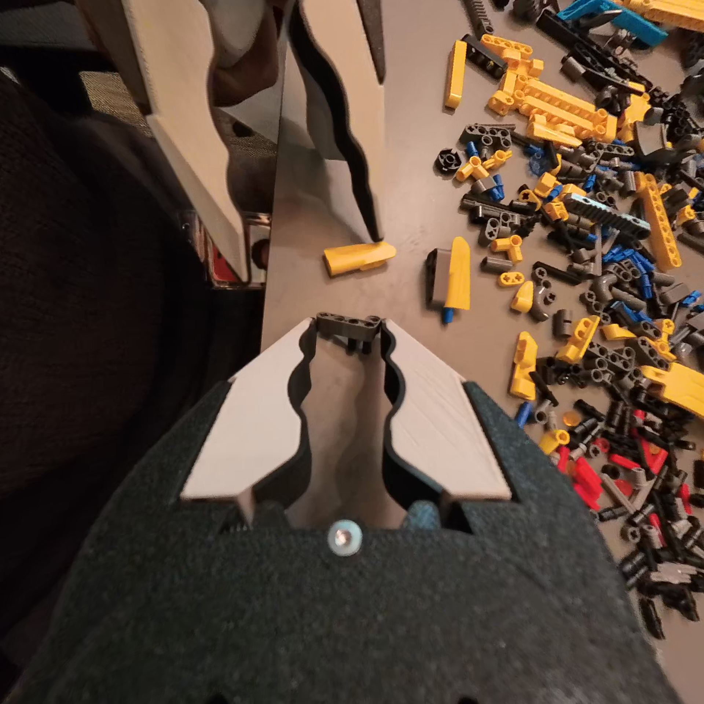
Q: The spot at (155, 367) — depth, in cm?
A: approximately 18.9 centimeters
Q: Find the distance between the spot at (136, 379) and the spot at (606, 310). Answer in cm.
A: approximately 29.3 centimeters
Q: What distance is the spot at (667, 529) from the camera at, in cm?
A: approximately 15.5 centimeters
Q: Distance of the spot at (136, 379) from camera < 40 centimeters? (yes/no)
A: yes
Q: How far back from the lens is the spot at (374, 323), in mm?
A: approximately 147 millimeters
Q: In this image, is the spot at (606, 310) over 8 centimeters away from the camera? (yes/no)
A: yes
